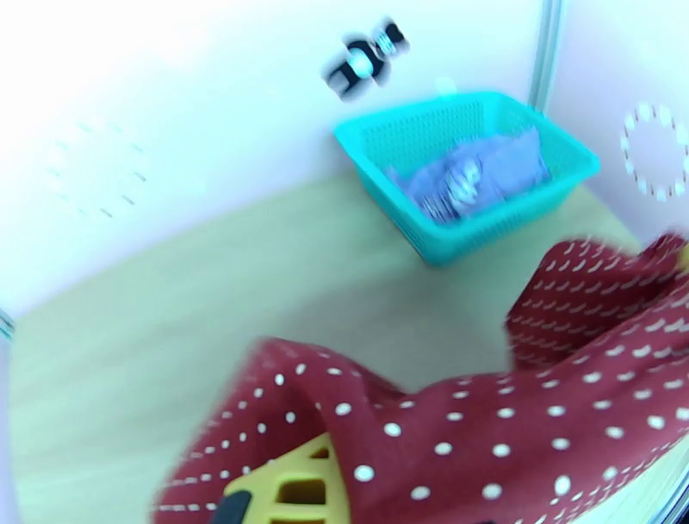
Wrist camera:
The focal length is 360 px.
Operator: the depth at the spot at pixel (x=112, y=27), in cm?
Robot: 27.6 centimeters
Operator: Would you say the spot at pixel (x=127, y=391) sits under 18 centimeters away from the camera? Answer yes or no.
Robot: no
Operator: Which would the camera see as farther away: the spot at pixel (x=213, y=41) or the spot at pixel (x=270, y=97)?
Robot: the spot at pixel (x=270, y=97)
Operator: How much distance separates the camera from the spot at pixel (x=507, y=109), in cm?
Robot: 56.0 centimeters
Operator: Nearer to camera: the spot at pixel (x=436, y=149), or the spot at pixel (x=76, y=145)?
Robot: the spot at pixel (x=76, y=145)
